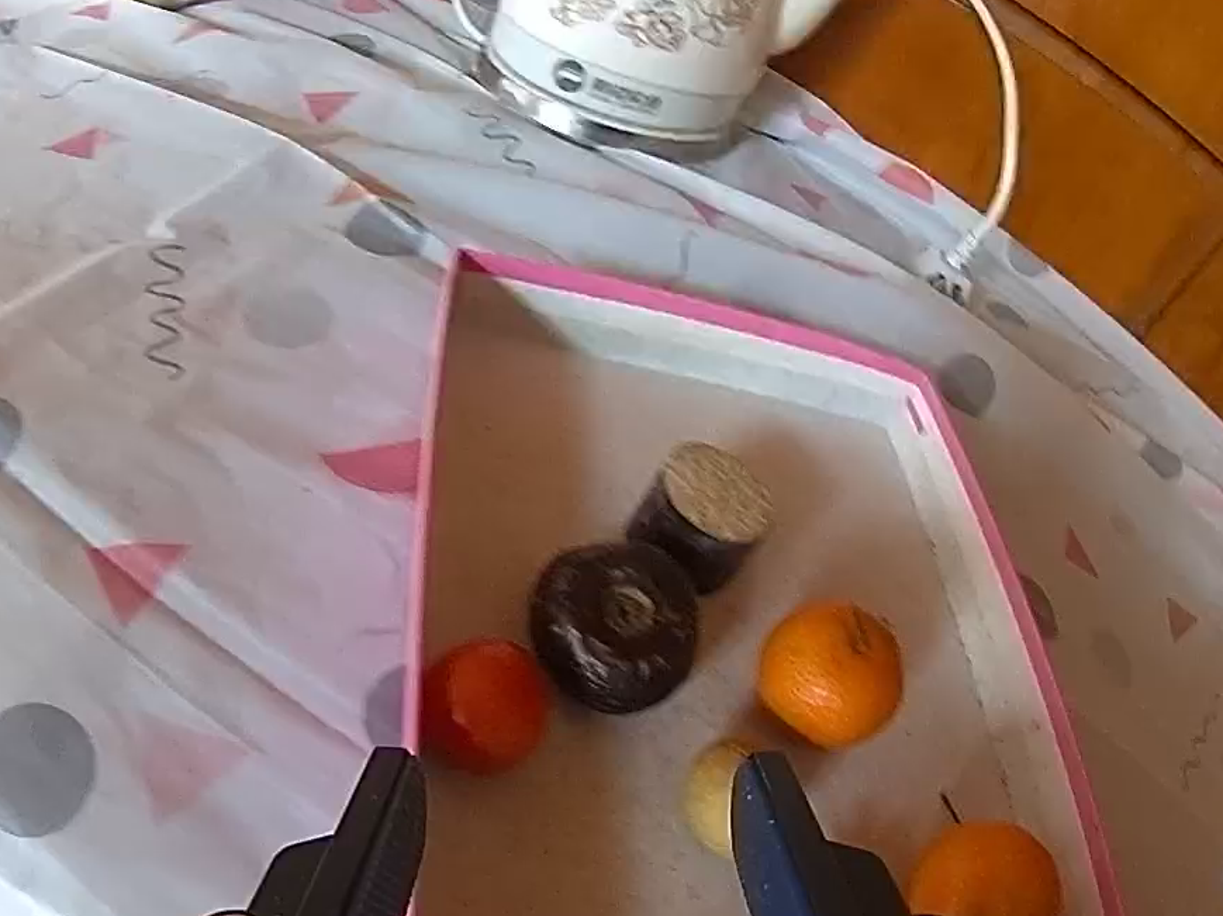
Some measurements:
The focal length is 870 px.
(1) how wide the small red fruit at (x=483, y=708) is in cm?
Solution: Approximately 2.7 cm
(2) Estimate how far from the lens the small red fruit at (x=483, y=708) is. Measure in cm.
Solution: Approximately 17.4 cm
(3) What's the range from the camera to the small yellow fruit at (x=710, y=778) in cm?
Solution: Approximately 18.7 cm
